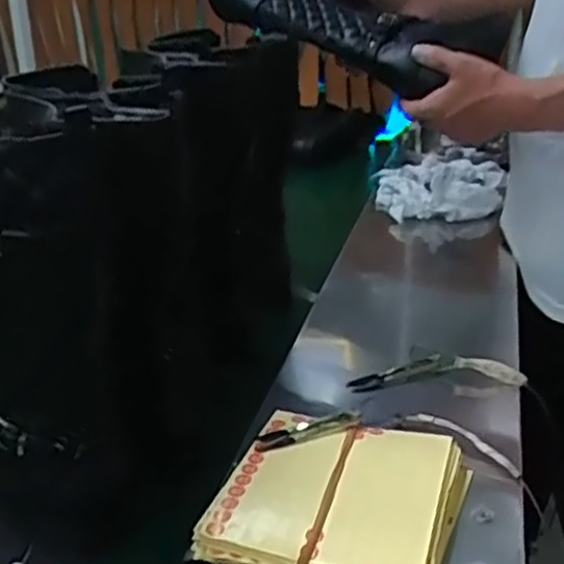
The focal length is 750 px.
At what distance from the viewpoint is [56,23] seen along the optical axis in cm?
184.2

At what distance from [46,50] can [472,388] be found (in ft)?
5.023

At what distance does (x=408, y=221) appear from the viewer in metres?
1.178

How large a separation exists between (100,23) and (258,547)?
60.54 inches

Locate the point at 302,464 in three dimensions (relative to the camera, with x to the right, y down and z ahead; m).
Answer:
(0.017, 0.149, 0.614)

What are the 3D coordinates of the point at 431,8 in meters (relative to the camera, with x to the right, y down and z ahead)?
(0.200, -0.365, 1.007)

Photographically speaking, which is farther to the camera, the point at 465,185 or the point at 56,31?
the point at 56,31

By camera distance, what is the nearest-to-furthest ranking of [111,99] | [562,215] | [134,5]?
[111,99] < [562,215] < [134,5]

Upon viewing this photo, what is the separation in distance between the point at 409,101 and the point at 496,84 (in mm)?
126

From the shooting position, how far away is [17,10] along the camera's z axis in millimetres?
1695

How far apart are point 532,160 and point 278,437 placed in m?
0.489

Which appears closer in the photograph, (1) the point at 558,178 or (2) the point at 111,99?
(2) the point at 111,99

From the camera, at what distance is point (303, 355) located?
177.2 centimetres

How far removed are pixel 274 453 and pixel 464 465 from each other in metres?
0.167

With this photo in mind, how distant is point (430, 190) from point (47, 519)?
2.604 ft

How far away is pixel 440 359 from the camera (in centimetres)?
75.2

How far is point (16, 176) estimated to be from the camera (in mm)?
471

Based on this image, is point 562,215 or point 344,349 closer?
point 562,215

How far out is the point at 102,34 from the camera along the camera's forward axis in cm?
180.4

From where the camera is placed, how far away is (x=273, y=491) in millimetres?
581

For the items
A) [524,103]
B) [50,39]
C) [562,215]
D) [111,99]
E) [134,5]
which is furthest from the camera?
[50,39]

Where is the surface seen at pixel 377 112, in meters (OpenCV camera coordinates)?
(0.223, -0.396, 1.765)

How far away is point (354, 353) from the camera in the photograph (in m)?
1.843
